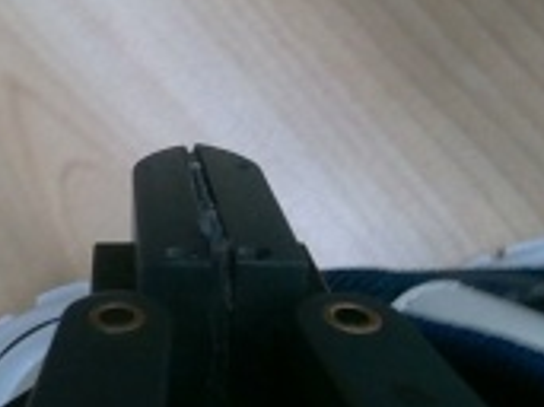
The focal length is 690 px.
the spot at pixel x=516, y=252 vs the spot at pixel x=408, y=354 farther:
The spot at pixel x=516, y=252
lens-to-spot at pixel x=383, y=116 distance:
0.204 m
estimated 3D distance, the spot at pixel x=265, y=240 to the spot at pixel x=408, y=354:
0.021 m
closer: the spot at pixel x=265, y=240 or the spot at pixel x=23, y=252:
The spot at pixel x=265, y=240
